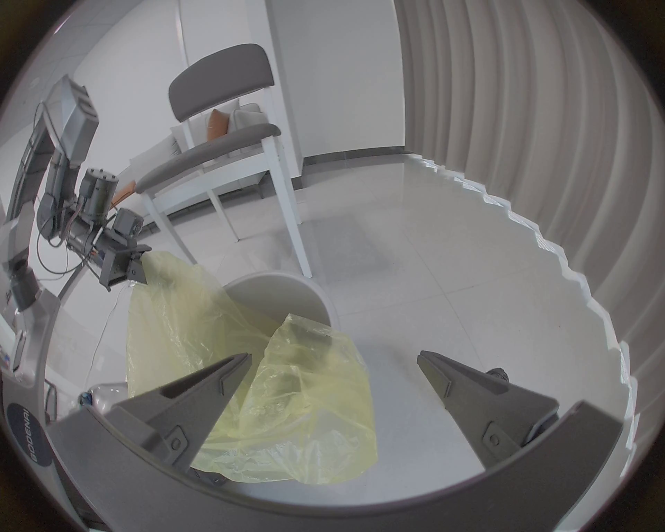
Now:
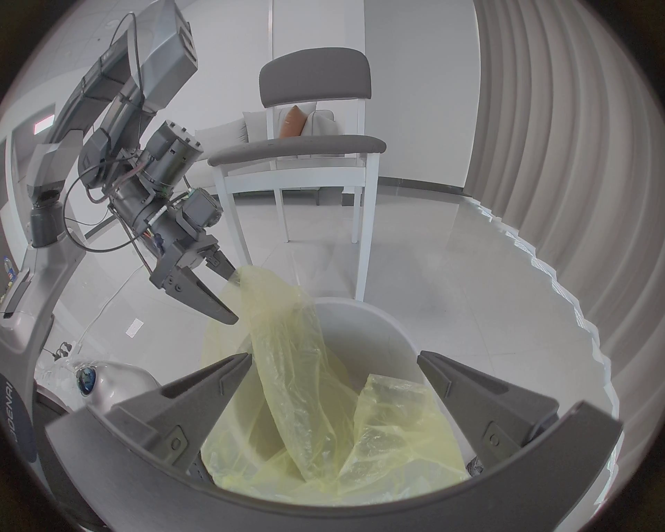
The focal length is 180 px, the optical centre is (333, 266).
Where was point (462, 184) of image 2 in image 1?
[403, 142]
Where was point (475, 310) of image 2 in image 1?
[424, 256]
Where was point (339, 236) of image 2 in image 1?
[285, 222]
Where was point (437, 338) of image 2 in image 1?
[389, 290]
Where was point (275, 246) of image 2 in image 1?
[227, 248]
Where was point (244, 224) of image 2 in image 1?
[196, 237]
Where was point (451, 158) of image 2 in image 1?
[386, 120]
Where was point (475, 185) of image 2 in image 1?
[414, 141]
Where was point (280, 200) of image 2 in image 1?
[217, 204]
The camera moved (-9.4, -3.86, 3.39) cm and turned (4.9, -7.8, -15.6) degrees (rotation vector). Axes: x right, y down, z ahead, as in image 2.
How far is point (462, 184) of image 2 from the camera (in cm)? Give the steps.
Match in image 1: (403, 142)
Lens distortion: too large to triangulate
Depth by eye: about 161.5 cm
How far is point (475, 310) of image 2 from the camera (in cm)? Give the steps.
Match in image 1: (424, 256)
Lens distortion: too large to triangulate
Depth by eye: about 51.1 cm
